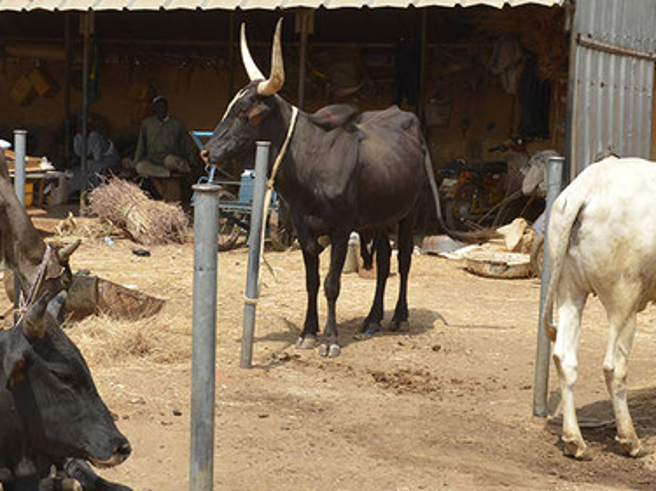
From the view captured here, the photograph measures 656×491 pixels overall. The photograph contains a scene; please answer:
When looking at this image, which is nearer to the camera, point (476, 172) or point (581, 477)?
point (581, 477)

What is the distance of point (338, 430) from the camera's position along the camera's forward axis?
6565 mm

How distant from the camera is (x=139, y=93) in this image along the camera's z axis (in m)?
19.5

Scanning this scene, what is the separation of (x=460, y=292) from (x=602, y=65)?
4.57 metres

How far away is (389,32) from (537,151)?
3.12 meters

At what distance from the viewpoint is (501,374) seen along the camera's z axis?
330 inches

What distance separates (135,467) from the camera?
5.60 metres

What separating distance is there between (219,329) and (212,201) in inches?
220

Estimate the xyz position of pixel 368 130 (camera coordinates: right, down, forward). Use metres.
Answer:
(0.34, -0.97, 9.74)

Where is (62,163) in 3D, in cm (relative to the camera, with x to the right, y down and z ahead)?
(-442, -137, 1933)

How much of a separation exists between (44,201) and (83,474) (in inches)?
512

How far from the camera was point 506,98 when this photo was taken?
55.9 feet

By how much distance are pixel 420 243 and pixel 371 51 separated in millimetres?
4301

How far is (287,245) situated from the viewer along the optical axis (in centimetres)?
1426

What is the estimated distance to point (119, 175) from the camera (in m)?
17.6

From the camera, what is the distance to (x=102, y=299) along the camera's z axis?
889 centimetres

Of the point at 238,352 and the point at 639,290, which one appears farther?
the point at 238,352

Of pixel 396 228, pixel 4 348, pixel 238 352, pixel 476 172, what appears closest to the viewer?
pixel 4 348

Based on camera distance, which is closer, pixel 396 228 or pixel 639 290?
pixel 639 290

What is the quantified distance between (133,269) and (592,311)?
16.0 ft

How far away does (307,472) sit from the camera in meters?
5.71

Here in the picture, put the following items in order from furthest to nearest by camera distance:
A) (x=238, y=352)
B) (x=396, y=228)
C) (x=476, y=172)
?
(x=476, y=172)
(x=396, y=228)
(x=238, y=352)

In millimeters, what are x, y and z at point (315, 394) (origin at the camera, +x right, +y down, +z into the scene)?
(-79, 966, 7487)
